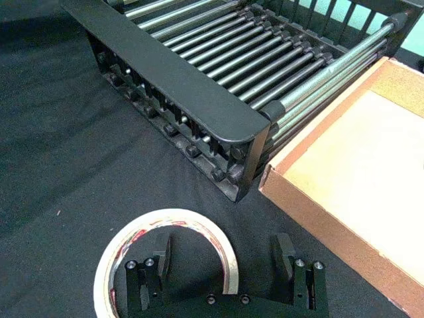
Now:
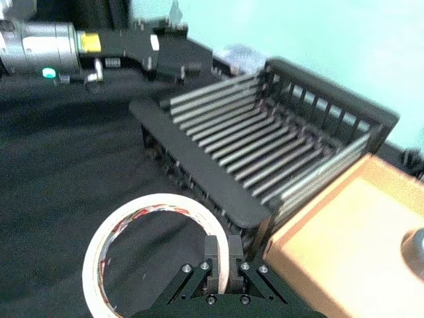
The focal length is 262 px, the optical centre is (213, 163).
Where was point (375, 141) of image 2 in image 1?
[395, 37]
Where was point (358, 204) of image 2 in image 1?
[370, 121]
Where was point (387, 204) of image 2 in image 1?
[404, 119]
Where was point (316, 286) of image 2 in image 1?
[329, 219]
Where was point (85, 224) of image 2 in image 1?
[26, 169]
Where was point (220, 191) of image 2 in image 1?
[193, 98]
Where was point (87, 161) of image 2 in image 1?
[26, 93]
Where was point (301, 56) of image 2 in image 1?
out of view
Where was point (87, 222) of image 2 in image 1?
[28, 166]
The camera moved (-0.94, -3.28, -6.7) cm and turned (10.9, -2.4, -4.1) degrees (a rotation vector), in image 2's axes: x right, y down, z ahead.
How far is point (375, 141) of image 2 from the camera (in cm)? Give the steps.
Match in image 1: (395, 37)
Lens distortion: small
With the camera's turn undone = (395, 37) rotated by (-10.9, 2.4, 4.1) degrees = (406, 104)
Parallax in y = 104 − 141 = -37 px
Pixels from centre = 104 − 163 = -59 px
Depth = (focal length × move down − pixels from centre × move ahead) / parallax = (262 × (-3.28) − (-59) × (-6.7)) / (-37) = (-859.36 − 395.3) / (-37) = -1254.66 / (-37) = 33.9 cm
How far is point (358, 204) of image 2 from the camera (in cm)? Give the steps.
Match in image 1: (370, 121)
Lens distortion: small
With the camera's turn undone = (370, 121) rotated by (-10.9, 2.4, 4.1) degrees = (385, 183)
Parallax in x = 385 − 358 = 27 px
Pixels from centre = 385 − 213 = 172 px
Depth = (focal length × move right − pixels from centre × move ahead) / parallax = (262 × (-0.94) − 172 × (-6.7)) / 27 = (-246.28 − (-1152.4)) / 27 = 906.12 / 27 = 33.6 cm
